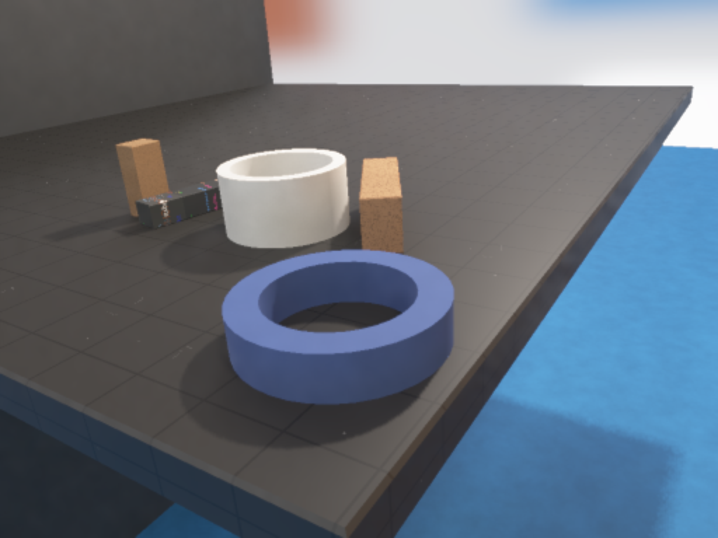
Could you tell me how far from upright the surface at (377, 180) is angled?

around 90 degrees

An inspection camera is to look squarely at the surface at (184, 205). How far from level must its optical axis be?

around 1 degree

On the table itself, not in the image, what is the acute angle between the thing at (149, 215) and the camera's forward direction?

around 45 degrees

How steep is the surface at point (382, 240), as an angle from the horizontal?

around 90 degrees

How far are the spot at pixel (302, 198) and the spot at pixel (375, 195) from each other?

around 2 in

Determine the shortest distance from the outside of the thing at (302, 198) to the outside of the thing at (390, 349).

around 3 in

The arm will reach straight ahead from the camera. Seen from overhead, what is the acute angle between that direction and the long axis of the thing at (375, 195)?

around 3 degrees

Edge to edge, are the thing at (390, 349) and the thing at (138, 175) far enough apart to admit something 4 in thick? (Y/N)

Y

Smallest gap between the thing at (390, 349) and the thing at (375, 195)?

around 2 in

